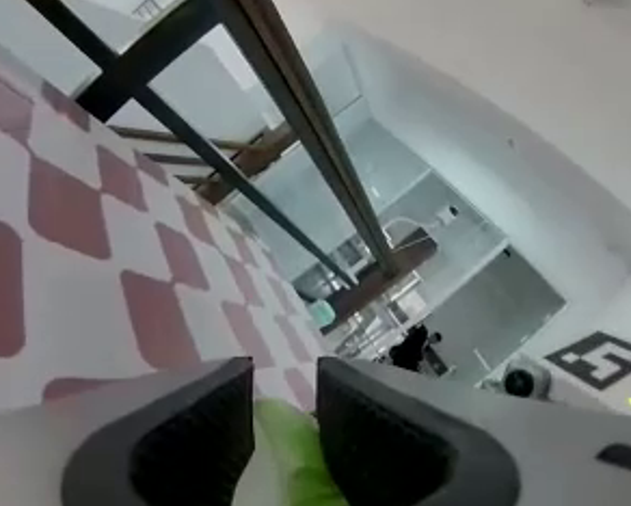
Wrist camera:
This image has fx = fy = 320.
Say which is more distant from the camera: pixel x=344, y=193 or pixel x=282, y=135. Pixel x=282, y=135
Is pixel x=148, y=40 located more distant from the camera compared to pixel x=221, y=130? No
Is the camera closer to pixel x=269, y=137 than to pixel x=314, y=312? No
